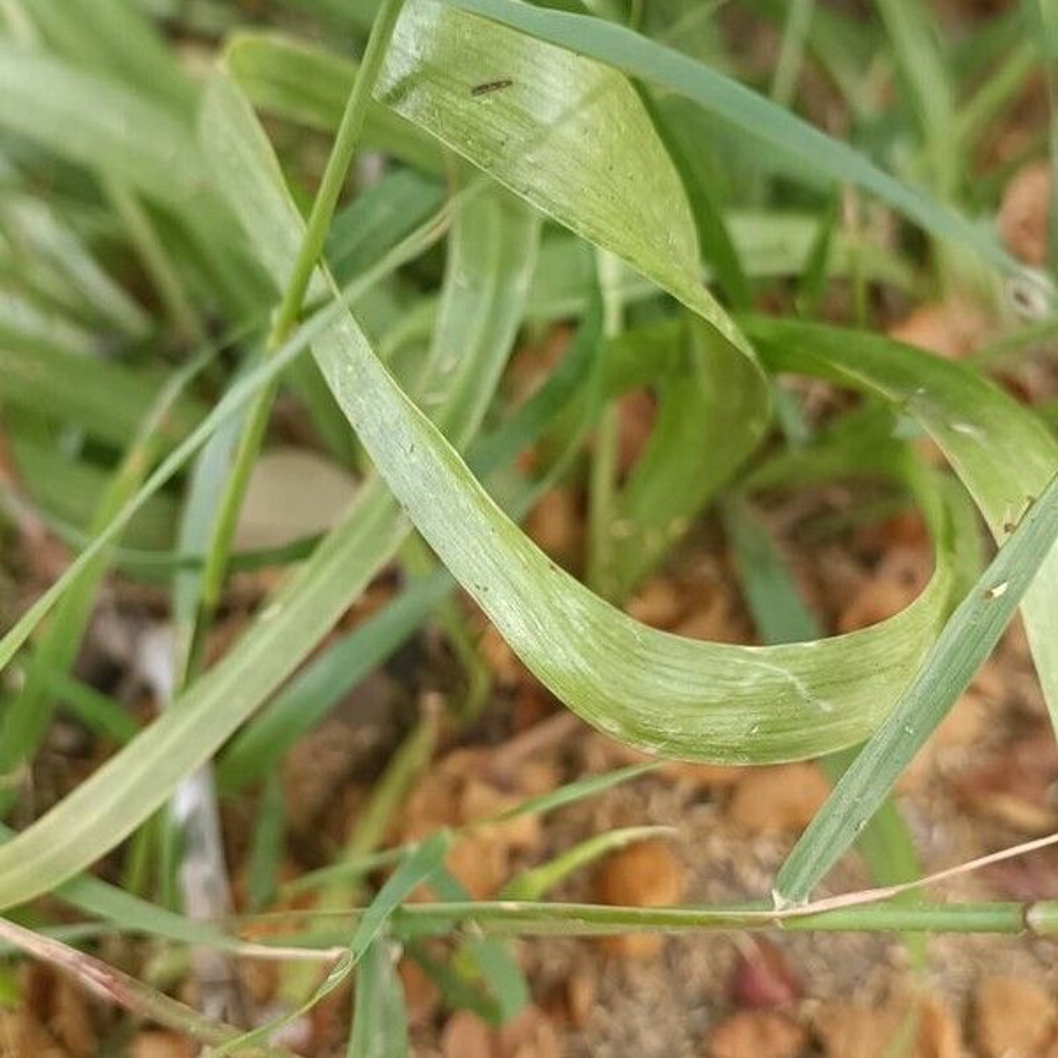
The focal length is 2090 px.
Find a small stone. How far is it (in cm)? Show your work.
Location: (639, 891)
Endpoints: (628, 956), (648, 841)
Apparent span = √((648 - 628)² + (956 - 841)²) = 117 px
Physical span ≈ 1.8 cm
Depth = focal length · physical span / apparent span = 2090 · 1.8 / 117 = 32.2 cm
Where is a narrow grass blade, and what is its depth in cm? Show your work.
Location: (573, 861)
Endpoints: (499, 896), (670, 827)
Apparent span = √((670 - 499)² + (896 - 827)²) = 184 px
Physical span ≈ 2.6 cm
Depth = focal length · physical span / apparent span = 2090 · 2.6 / 184 = 29.5 cm
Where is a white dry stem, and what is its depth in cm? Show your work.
Location: (194, 843)
Endpoints: (159, 625), (233, 1023)
Apparent span = √((233 - 159)² + (1023 - 625)²) = 405 px
Physical span ≈ 6.2 cm
Depth = focal length · physical span / apparent span = 2090 · 6.2 / 405 = 32.0 cm
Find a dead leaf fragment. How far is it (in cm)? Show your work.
Location: (291, 498)
Endpoints: (235, 531), (341, 468)
Apparent span = √((341 - 235)² + (531 - 468)²) = 123 px
Physical span ≈ 2.1 cm
Depth = focal length · physical span / apparent span = 2090 · 2.1 / 123 = 35.7 cm
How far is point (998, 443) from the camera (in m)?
0.276
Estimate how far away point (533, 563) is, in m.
0.253
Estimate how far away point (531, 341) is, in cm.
36.3
